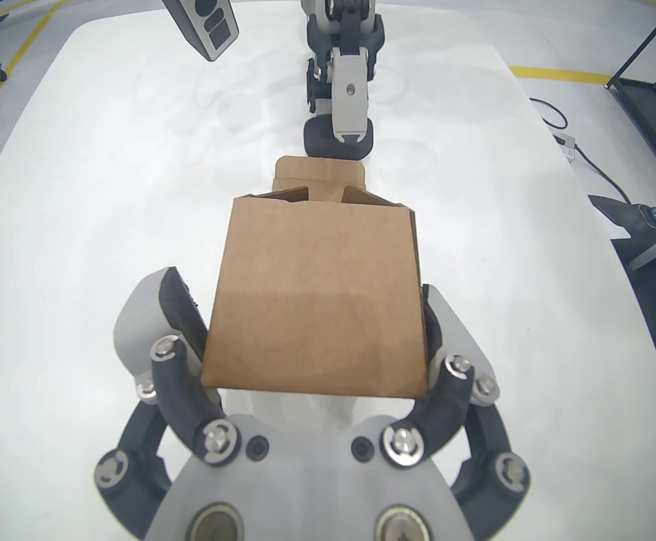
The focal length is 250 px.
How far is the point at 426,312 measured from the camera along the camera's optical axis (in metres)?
0.107

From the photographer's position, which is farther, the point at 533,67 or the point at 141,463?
the point at 533,67

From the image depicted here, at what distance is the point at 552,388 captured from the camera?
0.554ft

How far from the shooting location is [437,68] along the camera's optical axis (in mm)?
299

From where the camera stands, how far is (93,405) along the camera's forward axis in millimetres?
139

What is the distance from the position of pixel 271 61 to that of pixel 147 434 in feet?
1.168

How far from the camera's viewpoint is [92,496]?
120 mm

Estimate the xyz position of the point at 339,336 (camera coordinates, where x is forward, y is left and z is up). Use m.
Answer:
(0.089, -0.004, -0.024)

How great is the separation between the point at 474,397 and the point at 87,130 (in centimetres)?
37.2

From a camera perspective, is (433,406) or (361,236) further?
(361,236)

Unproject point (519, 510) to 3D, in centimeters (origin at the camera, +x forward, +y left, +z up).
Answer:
(13.9, -11.9, -14.8)

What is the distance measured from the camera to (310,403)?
15.3 centimetres

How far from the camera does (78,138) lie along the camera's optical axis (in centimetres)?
21.7

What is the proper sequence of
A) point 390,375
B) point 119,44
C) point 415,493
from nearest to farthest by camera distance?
point 415,493 → point 390,375 → point 119,44

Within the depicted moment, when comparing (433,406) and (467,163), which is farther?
(467,163)

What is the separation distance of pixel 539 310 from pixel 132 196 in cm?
34.4

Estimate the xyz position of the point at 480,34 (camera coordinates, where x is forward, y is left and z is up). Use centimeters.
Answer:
(34.4, -22.2, 34.1)

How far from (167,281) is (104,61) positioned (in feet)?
1.248

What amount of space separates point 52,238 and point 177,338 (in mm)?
211

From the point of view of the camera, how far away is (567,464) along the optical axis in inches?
5.92

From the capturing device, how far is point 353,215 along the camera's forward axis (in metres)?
0.112

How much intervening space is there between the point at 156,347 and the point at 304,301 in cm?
5.2

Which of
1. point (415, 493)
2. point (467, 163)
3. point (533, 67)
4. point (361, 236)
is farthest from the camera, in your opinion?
point (533, 67)
